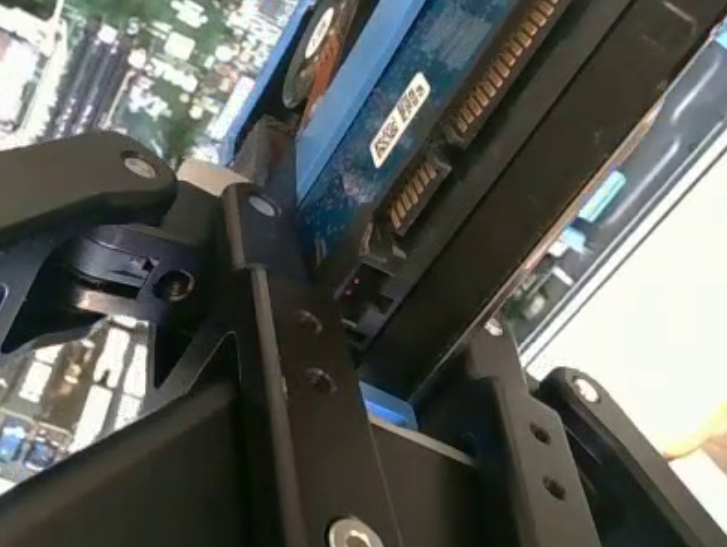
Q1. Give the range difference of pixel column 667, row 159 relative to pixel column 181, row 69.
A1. -8.7 centimetres

